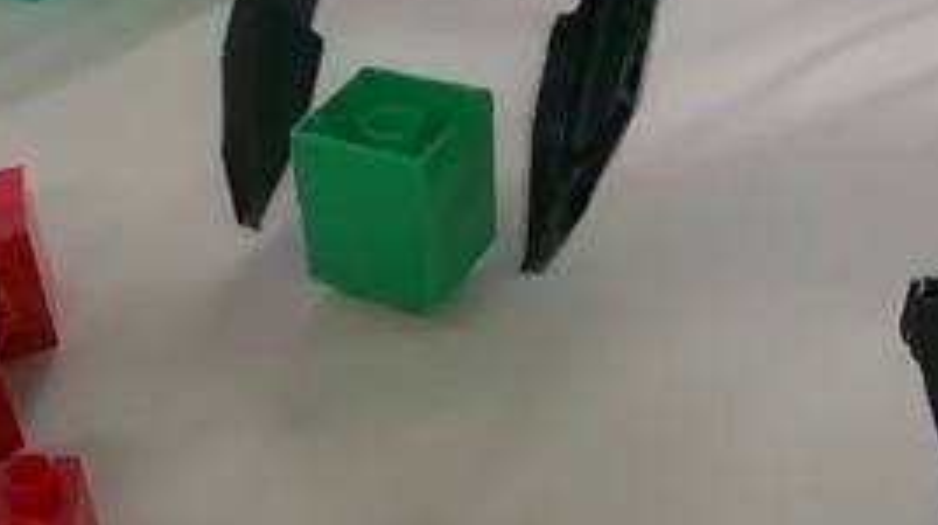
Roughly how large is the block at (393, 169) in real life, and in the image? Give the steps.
Physical size ≈ 5.1 cm
Edges: (393, 71), (393, 306)
Apparent size = 306 − 71 = 235 px
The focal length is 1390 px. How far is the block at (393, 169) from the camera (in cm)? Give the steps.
Distance = focal length × physical size ÷ apparent size = 1390 × 5.1 ÷ 235 = 30.2 cm
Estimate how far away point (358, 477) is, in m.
0.257
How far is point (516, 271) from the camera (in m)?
0.304
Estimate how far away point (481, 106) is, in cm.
29.2
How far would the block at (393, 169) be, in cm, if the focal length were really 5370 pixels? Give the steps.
Distance = focal length × physical size ÷ apparent size = 5370 × 5.1 ÷ 235 = 116.5 cm
